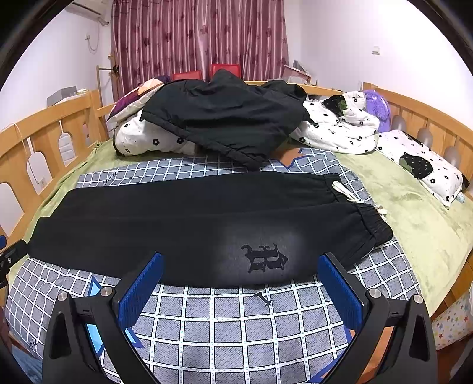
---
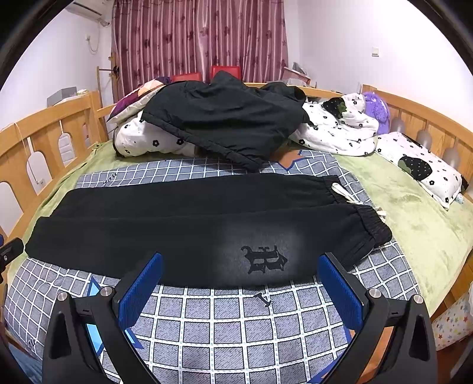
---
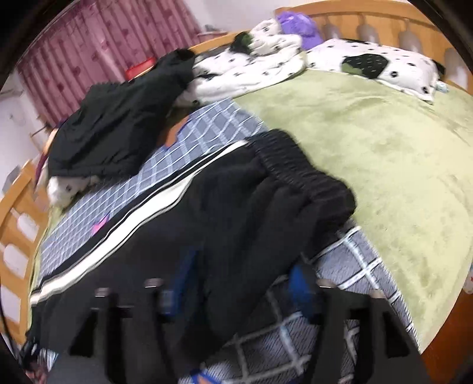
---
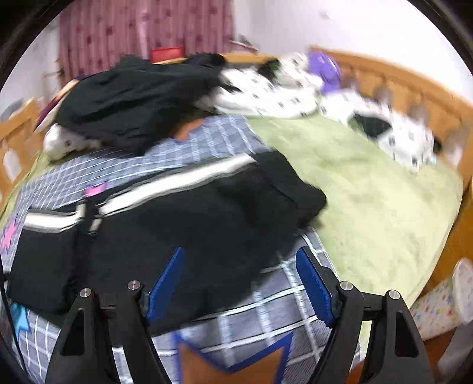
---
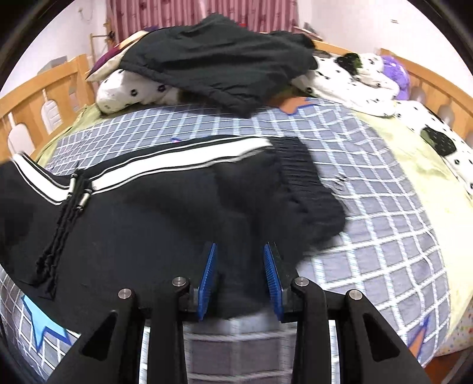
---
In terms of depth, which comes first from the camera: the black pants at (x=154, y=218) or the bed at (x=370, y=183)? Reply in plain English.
Between the black pants at (x=154, y=218) and the bed at (x=370, y=183), the one closer to the camera is the black pants.
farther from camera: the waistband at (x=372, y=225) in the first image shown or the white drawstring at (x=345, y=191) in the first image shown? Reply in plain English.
Of the waistband at (x=372, y=225) in the first image shown and the white drawstring at (x=345, y=191) in the first image shown, the one farther from the camera is the white drawstring.
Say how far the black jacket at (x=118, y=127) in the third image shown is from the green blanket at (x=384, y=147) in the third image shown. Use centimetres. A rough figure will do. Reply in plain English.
The distance from the black jacket at (x=118, y=127) in the third image shown to the green blanket at (x=384, y=147) in the third image shown is 57 cm.
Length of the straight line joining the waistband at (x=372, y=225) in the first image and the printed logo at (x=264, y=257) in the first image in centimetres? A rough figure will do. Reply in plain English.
The distance separating the waistband at (x=372, y=225) in the first image and the printed logo at (x=264, y=257) in the first image is roughly 23 cm.
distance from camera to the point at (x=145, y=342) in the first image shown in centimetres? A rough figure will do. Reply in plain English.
The camera sees the point at (x=145, y=342) in the first image shown at a depth of 17 cm.
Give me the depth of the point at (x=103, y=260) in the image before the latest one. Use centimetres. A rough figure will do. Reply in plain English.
The distance between the lens and the point at (x=103, y=260) in the image before the latest one is 19 cm.
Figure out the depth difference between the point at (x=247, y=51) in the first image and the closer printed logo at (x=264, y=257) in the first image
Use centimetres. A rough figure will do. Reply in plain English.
Compared with the printed logo at (x=264, y=257) in the first image, the point at (x=247, y=51) in the first image is farther from the lens by 147 cm.
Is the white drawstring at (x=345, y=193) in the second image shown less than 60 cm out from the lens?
Yes.
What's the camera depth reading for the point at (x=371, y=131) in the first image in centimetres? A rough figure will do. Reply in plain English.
The point at (x=371, y=131) in the first image appears at a camera distance of 76 cm.
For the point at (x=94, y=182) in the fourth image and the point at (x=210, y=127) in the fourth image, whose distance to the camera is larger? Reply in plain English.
For the point at (x=94, y=182) in the fourth image versus the point at (x=210, y=127) in the fourth image, the deeper object is the point at (x=210, y=127) in the fourth image.
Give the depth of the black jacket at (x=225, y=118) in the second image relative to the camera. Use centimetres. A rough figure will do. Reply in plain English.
Looking through the camera, the black jacket at (x=225, y=118) in the second image is about 51 cm away.
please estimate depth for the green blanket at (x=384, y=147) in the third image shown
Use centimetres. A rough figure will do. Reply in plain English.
The depth of the green blanket at (x=384, y=147) in the third image shown is 20 cm.
